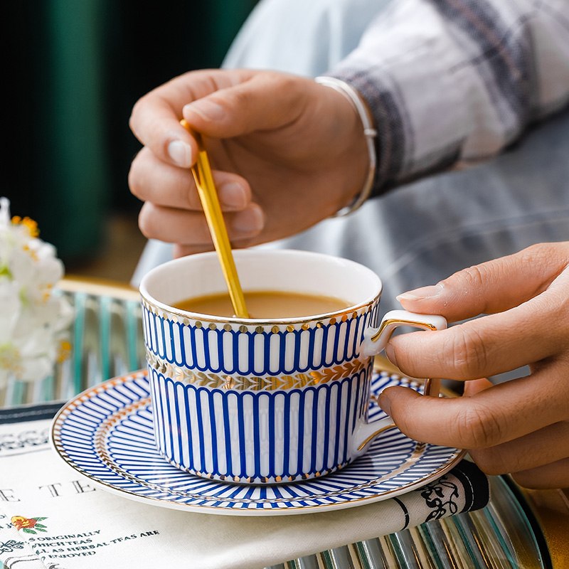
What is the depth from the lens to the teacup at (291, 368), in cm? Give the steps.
Edge pixels: (143, 326), (445, 326)
True span across the line of sight ≈ 10.2 cm
Span in the image = 445 − 143 = 302 px
Focal length ≈ 1930 px
Depth = focal length × true span ÷ span in the image = 1930 × 10.2 ÷ 302 = 65.2 cm
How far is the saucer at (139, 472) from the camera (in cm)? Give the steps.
Edge pixels: (55, 451), (461, 451)
True span across the line of sight ≈ 13.8 cm
Span in the image = 461 − 55 = 406 px
Depth = focal length × true span ÷ span in the image = 1930 × 13.8 ÷ 406 = 65.6 cm
